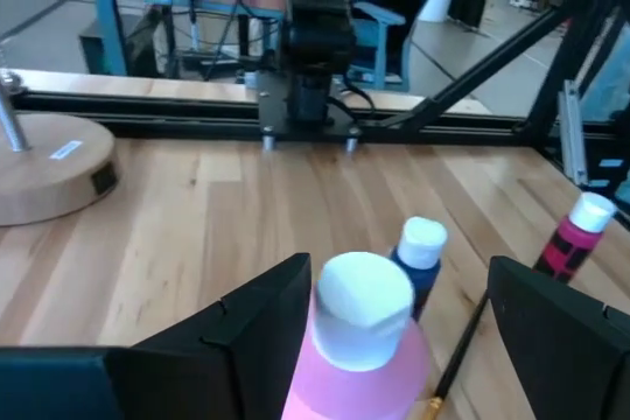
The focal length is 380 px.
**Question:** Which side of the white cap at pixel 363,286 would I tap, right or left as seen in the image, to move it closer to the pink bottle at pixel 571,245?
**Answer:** left

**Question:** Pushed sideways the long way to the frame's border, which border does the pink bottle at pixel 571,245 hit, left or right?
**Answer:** left

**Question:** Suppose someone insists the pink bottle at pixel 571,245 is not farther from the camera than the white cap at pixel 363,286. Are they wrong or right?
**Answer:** wrong

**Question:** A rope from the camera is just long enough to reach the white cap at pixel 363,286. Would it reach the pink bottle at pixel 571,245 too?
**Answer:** no

